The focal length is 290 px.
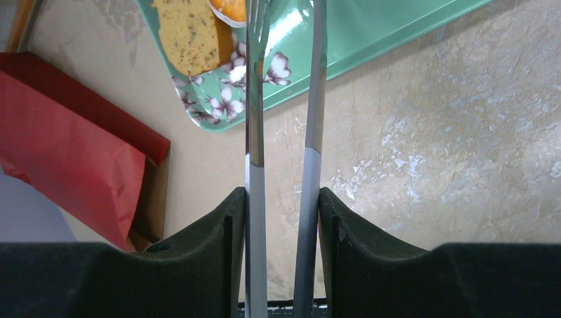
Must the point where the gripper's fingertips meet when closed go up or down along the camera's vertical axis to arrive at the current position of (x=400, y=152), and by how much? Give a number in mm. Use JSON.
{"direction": "up", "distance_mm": 25}

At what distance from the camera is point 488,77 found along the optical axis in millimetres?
188

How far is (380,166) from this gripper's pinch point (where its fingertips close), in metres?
0.129

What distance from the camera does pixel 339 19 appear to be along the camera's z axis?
221 millimetres

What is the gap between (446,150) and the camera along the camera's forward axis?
0.216 meters

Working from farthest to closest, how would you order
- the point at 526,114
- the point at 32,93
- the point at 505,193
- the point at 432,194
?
the point at 32,93 → the point at 432,194 → the point at 505,193 → the point at 526,114

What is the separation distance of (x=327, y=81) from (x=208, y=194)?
0.753 feet

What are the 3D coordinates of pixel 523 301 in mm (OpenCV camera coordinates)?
(26, 15, 30)

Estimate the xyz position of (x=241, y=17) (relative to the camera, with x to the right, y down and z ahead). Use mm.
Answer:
(-37, -119, 234)

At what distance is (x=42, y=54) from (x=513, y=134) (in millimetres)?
672

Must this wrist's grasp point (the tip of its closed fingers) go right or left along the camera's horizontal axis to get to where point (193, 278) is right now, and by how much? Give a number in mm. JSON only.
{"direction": "left", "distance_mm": 17}

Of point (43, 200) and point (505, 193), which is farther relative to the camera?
point (43, 200)

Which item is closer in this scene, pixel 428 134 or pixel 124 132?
pixel 428 134

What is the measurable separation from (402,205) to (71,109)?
442 mm

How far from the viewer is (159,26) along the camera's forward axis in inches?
12.16

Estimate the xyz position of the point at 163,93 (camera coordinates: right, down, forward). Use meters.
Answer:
(-0.155, -0.088, 0.360)

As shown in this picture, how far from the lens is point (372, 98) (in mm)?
231

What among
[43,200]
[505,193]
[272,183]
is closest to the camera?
[505,193]

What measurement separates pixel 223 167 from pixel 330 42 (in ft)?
0.632

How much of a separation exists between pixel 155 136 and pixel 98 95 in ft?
0.450

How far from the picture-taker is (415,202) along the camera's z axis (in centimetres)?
24.1

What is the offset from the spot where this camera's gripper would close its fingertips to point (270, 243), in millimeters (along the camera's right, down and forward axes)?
(-17, 82, 199)

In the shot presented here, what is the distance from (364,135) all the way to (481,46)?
101mm

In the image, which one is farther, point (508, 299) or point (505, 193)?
point (505, 193)

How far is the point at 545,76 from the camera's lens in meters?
0.174

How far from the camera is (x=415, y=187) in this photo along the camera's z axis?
237 millimetres

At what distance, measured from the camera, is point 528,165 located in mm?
193
